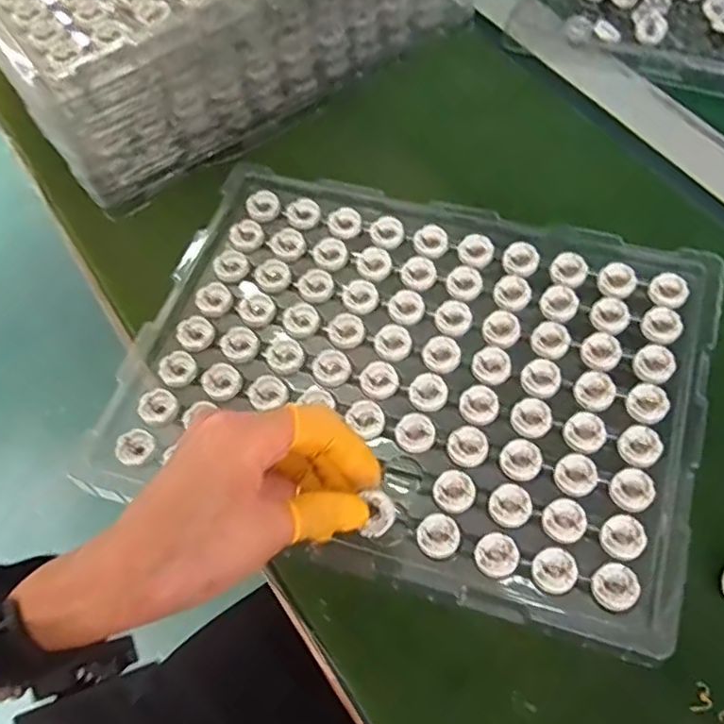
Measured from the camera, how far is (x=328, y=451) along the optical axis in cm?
28.5

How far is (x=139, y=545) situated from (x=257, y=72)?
0.376 metres

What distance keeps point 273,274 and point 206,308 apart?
0.164 feet

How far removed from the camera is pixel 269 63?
0.501 m

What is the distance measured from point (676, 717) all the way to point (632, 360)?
199mm

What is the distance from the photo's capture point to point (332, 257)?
1.467 ft

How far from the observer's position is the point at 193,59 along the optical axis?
0.455 m

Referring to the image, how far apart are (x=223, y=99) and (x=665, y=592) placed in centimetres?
43.5

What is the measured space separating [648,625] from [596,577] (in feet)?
0.109

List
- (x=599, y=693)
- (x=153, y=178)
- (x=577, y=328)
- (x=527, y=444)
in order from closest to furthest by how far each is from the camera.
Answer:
(x=599, y=693)
(x=527, y=444)
(x=577, y=328)
(x=153, y=178)

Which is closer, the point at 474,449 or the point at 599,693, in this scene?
the point at 599,693

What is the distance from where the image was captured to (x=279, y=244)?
45.5 centimetres

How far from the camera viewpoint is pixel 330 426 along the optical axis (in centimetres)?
28.6

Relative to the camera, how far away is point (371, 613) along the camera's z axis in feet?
1.089

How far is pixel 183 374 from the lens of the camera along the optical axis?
411 millimetres

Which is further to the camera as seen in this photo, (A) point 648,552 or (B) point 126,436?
(B) point 126,436

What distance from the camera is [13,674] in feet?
0.910

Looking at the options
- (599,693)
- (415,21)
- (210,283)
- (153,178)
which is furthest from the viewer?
(415,21)

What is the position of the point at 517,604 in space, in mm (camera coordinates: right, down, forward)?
(82, 128, 319)

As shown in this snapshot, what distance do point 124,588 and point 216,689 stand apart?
26.2 centimetres

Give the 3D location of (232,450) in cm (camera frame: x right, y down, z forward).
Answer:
(-5.2, 3.7, 26.0)

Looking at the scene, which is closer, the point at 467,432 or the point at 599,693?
the point at 599,693

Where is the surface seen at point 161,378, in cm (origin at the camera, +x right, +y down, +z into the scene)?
(-12.5, 1.2, 41.0)
